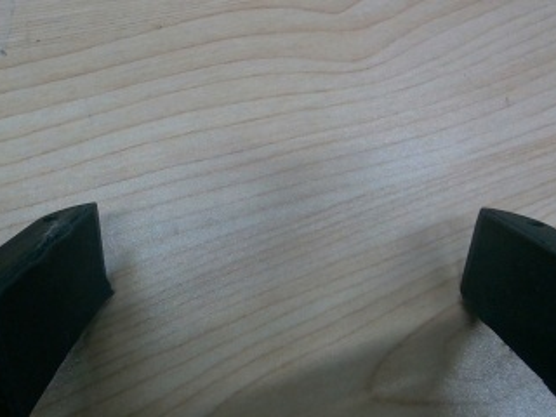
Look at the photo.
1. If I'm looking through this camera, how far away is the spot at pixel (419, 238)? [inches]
4.2
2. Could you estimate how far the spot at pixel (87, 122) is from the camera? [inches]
4.5
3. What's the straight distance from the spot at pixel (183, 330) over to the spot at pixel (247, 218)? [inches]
1.3
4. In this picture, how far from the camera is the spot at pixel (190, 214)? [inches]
4.1
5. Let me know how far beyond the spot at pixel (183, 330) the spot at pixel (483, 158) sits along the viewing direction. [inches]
1.1
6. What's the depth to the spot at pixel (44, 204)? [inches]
4.0
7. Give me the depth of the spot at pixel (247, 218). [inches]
4.1
